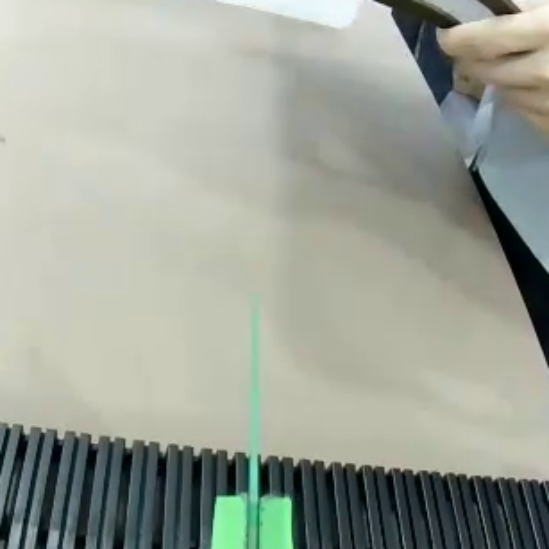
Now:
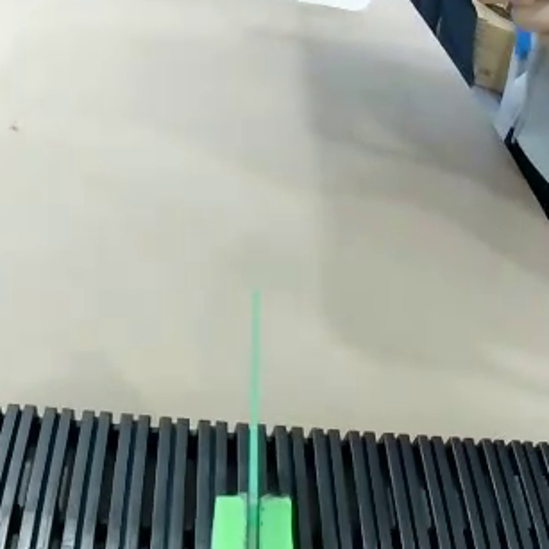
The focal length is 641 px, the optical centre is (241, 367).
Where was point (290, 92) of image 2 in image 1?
[267, 114]
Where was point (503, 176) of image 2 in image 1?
[463, 205]
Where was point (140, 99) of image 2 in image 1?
[123, 115]
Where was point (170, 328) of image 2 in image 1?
[144, 352]
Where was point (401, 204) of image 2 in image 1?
[365, 236]
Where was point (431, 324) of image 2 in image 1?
[384, 356]
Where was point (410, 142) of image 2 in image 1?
[379, 171]
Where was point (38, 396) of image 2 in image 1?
[22, 412]
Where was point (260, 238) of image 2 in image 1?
[230, 266]
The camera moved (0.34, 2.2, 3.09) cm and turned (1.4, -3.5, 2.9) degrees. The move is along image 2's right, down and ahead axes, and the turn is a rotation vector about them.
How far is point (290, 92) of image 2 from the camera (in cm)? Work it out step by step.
Match in image 1: (267, 114)
Lens distortion: too large to triangulate
Depth by eye ~ 52.0 cm
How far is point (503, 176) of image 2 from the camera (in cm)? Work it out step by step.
Match in image 1: (463, 205)
Lens distortion: too large to triangulate
Depth by eye ~ 48.3 cm
